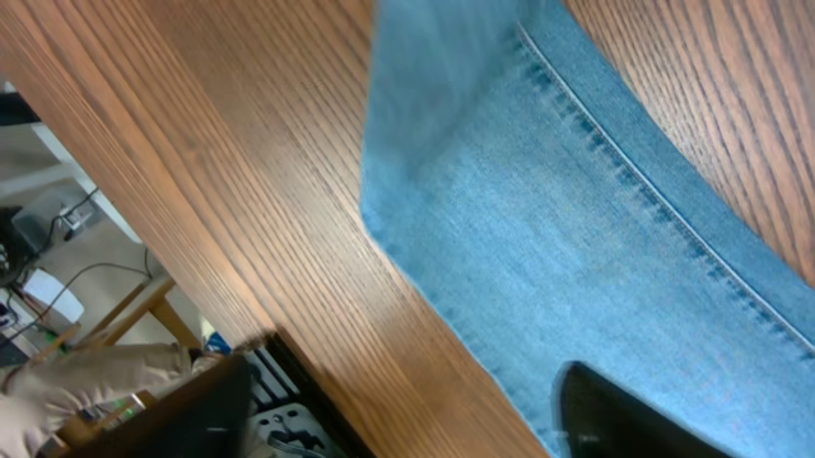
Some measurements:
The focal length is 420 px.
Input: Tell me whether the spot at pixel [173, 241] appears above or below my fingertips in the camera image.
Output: above
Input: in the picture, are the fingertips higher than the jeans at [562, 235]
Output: no
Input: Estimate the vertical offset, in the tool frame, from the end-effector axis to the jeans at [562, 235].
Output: down: 4.2 centimetres
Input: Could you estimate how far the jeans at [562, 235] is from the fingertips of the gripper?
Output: 18.5 centimetres
